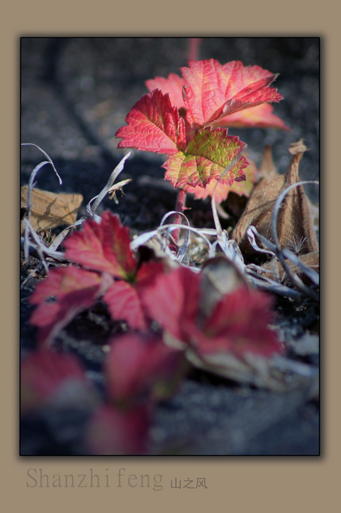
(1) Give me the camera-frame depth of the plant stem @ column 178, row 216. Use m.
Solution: 0.22 m
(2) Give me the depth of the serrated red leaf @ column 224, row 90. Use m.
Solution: 0.21 m
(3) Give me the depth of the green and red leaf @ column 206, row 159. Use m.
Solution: 0.20 m
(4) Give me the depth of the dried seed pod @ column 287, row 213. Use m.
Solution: 0.21 m
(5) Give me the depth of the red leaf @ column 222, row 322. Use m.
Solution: 0.16 m
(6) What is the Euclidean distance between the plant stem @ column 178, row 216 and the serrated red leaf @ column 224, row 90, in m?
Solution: 0.05 m
